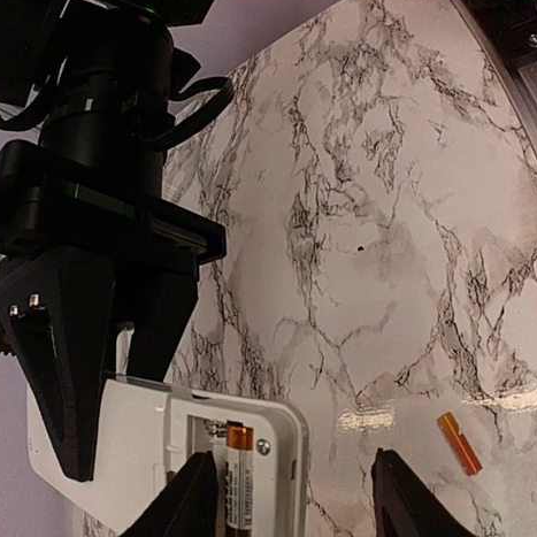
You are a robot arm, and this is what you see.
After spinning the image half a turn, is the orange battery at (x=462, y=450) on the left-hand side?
yes
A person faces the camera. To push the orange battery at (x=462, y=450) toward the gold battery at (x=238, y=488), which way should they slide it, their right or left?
right
